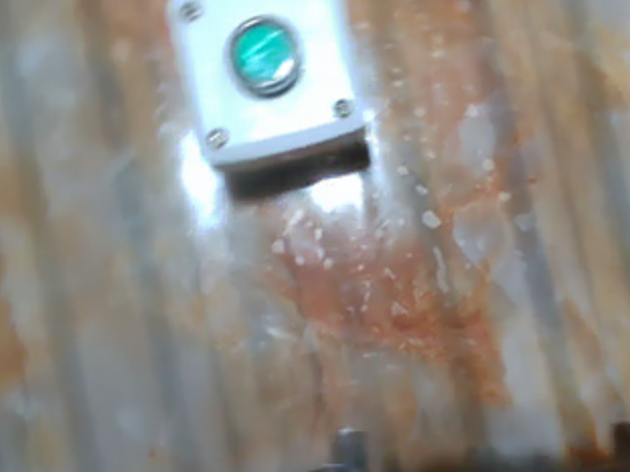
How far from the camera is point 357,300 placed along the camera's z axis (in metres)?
0.437

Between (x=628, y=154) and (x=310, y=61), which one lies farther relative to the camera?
(x=628, y=154)

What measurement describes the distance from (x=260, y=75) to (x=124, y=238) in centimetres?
12.7

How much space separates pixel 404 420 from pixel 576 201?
0.435ft

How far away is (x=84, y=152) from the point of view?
447mm

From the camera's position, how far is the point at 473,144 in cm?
43.8

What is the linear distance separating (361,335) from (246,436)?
73mm

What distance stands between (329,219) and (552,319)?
0.116 metres

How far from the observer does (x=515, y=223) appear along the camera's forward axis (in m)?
0.436

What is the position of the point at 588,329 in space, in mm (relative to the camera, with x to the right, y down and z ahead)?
(130, 44, 432)

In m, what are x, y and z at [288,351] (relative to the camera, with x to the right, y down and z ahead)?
(-0.013, 0.055, 0.437)

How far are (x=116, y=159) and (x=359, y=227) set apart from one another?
12.2 centimetres

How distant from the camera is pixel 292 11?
370 mm

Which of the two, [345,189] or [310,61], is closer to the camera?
[310,61]

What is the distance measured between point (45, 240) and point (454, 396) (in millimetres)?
210

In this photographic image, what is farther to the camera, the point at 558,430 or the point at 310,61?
the point at 558,430

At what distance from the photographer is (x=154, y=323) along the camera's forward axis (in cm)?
44.1

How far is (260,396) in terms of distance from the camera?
17.19 inches

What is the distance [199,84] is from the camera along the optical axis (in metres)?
0.370

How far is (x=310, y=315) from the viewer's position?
43.8 centimetres

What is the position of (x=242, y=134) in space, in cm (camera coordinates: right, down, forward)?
(-2.9, -4.1, 36.9)
